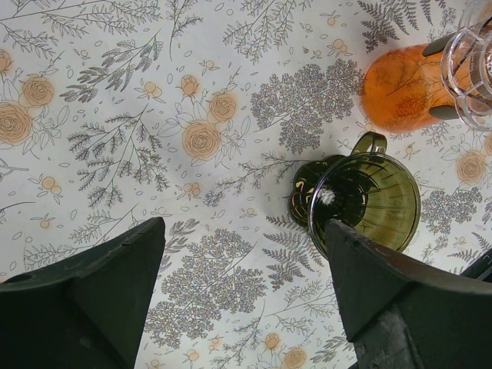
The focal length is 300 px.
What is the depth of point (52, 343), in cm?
6.6
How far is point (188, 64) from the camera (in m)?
0.300
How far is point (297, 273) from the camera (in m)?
0.349
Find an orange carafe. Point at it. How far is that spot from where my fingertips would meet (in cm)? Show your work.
Where the fingertips would meet: pixel (243, 226), depth ≈ 14.9 cm
Orange carafe: pixel (402, 88), depth ≈ 27.6 cm
Forward = object depth - fingertip depth = 27.6 - 14.9 = 12.7 cm
Right of the fingertips ≈ 14.6 cm
Down from the fingertips ≈ -11.2 cm
Total distance = √(forward² + right² + down²) = √(12.7² + 14.6² + (-11.2)²) = 22.4 cm
